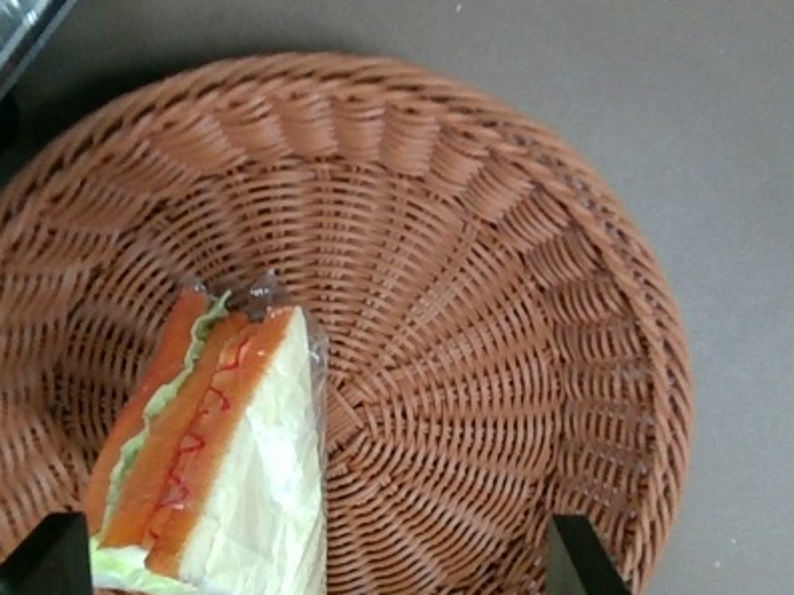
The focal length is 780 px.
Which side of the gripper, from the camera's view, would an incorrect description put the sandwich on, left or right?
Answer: Right
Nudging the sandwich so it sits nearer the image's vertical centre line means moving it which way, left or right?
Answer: Right
